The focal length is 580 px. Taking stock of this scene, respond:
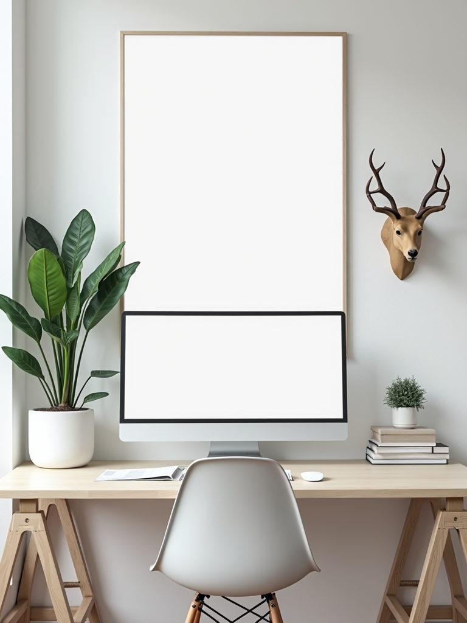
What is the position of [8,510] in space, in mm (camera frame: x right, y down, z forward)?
(-786, 695, 2037)

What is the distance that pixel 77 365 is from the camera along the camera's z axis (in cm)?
214

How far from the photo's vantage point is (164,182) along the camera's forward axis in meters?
2.25

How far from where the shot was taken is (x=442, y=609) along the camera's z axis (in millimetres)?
2205

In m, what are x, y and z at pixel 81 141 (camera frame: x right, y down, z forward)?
(-0.59, -0.66, 2.27)

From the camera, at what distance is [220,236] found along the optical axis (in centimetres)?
225

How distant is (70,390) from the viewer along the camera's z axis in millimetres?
2133

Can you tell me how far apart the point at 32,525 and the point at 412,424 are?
1.32 m

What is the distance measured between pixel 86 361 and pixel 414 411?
124cm

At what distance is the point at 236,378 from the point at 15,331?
0.82 meters

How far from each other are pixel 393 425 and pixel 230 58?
1.53 m

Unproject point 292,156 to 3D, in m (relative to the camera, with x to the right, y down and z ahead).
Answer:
(0.23, -0.60, 2.26)

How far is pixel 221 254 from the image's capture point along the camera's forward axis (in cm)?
224

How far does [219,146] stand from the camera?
2.25 meters

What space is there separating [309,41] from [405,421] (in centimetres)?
149

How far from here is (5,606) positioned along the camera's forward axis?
6.59 feet

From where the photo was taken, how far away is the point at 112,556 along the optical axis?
7.26ft

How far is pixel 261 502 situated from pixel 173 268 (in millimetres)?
1071
